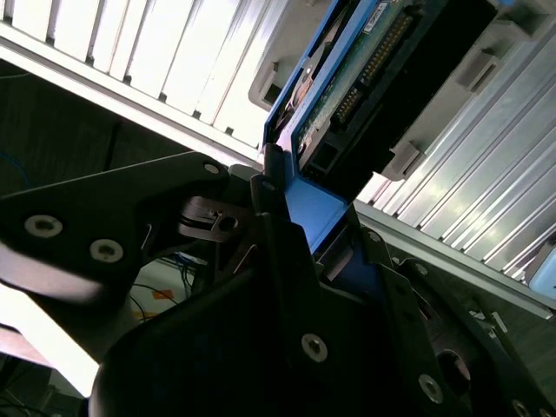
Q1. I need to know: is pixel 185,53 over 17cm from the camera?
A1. Yes.

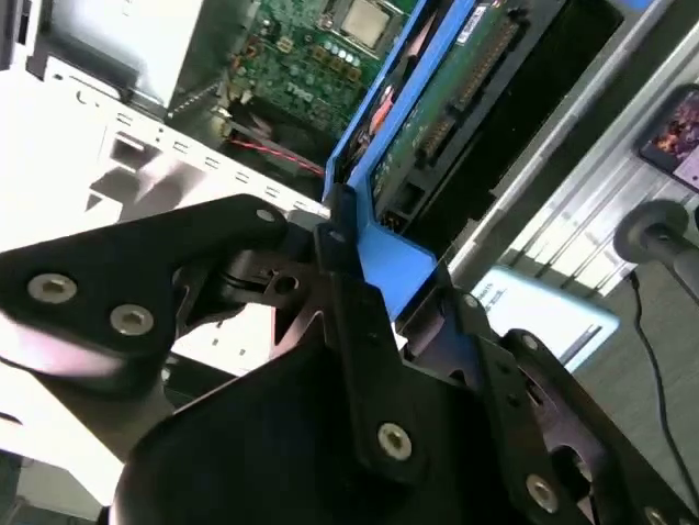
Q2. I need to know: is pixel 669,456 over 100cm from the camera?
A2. Yes.

